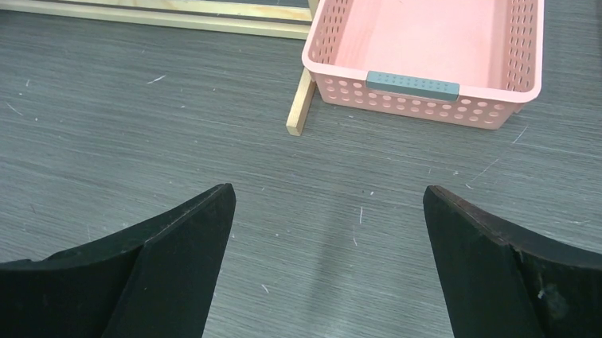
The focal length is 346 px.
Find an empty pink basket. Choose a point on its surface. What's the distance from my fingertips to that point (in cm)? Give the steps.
Where the fingertips would meet: at (326, 193), depth ≈ 14.9 cm
Empty pink basket: at (414, 107), depth ≈ 35.1 cm
Ahead = object depth − fingertip depth = 35.1 − 14.9 = 20.2 cm
Right of the fingertips ≈ 8.5 cm
Down from the fingertips ≈ -6.3 cm
Distance = √(ahead² + right² + down²) = √(20.2² + 8.5² + (-6.3)²) = 22.8 cm
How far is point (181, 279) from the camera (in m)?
0.099
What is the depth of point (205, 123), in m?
0.403
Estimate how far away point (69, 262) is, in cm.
6.5
